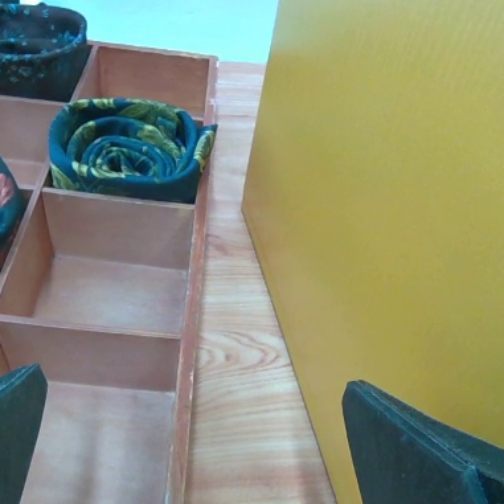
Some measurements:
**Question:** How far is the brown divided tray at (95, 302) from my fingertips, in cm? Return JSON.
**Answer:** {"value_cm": 14.9}

